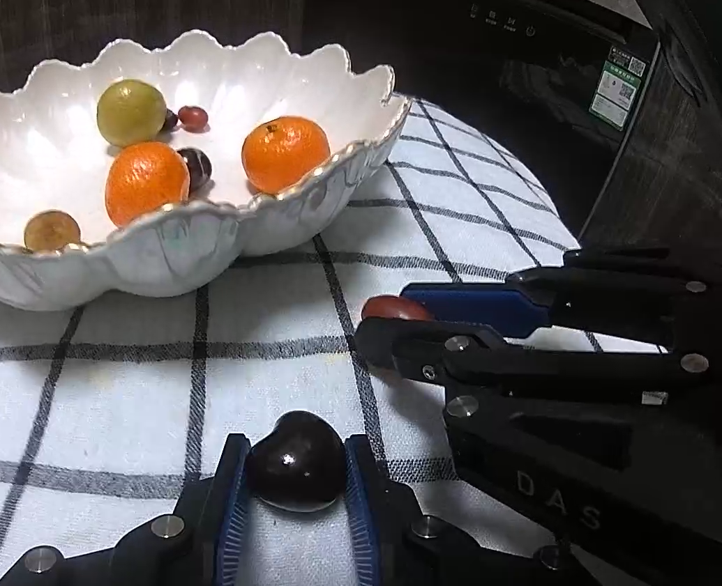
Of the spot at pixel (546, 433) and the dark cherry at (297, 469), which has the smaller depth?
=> the spot at pixel (546, 433)
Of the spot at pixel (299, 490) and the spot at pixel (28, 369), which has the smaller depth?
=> the spot at pixel (299, 490)
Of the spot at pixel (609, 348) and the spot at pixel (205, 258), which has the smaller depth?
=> the spot at pixel (205, 258)
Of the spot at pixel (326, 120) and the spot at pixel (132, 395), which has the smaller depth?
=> the spot at pixel (132, 395)
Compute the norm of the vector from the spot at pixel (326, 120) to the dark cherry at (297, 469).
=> 21.4 centimetres
